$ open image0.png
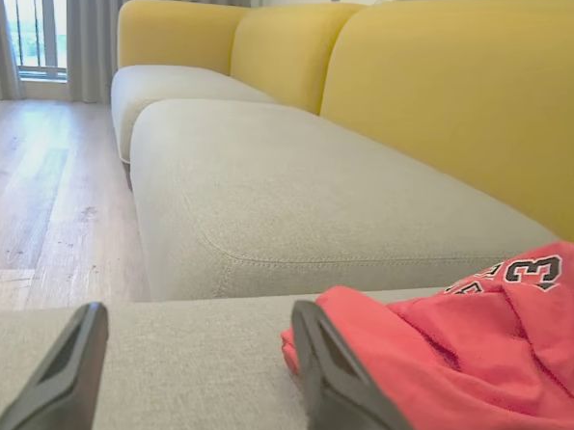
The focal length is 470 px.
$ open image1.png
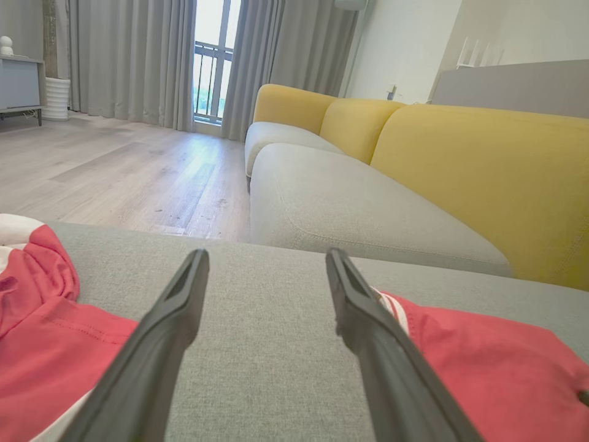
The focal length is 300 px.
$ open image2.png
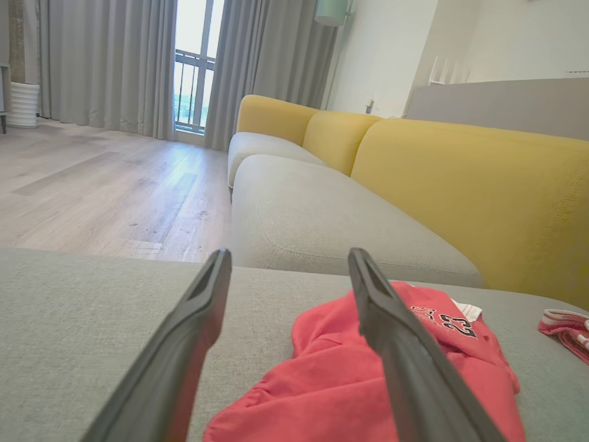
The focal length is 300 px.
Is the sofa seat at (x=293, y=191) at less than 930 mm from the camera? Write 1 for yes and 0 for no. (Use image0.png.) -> 1
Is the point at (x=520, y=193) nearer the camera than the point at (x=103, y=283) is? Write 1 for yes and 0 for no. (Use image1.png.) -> 0
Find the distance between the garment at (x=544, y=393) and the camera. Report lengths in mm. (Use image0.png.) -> 228
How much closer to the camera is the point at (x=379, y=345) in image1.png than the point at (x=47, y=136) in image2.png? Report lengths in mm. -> 2276
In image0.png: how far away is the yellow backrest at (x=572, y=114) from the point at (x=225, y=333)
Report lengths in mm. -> 729
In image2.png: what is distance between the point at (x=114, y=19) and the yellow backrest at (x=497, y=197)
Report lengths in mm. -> 3725
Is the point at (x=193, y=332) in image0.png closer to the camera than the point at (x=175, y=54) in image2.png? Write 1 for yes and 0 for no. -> 1
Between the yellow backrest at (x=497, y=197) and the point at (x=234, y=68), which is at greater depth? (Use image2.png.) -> point at (x=234, y=68)
